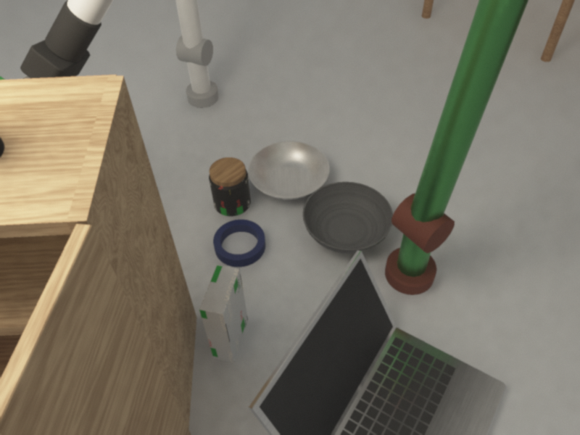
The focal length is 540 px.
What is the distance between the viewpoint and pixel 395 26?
1632 millimetres

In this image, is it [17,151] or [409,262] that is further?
[409,262]

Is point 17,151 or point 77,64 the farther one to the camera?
point 77,64

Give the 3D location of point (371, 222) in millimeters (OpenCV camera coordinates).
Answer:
(170, 10, 1125)

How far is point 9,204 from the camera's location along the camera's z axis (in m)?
0.474

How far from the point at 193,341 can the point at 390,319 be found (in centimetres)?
34.8

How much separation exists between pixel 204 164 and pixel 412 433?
0.737m

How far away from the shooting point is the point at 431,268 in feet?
3.327

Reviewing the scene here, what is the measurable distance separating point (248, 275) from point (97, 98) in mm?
554

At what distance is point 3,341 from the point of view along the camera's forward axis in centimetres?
76.6

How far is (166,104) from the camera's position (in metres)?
1.409

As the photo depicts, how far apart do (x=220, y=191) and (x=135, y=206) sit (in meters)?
0.477

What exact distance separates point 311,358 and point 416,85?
0.908 meters

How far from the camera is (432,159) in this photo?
0.812m

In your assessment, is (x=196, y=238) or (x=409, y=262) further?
(x=196, y=238)

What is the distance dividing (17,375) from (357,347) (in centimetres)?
59.5

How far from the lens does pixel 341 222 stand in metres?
1.133

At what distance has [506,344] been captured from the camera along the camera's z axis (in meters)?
0.949

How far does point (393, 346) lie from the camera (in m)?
0.938

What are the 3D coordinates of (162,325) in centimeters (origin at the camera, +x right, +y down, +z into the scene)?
(-17.0, 14.5, 72.1)

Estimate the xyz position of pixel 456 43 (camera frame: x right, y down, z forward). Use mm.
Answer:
(483, -504, 1564)

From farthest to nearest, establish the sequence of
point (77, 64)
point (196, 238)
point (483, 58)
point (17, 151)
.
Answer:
point (196, 238), point (77, 64), point (483, 58), point (17, 151)

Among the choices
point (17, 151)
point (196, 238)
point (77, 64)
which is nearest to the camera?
point (17, 151)
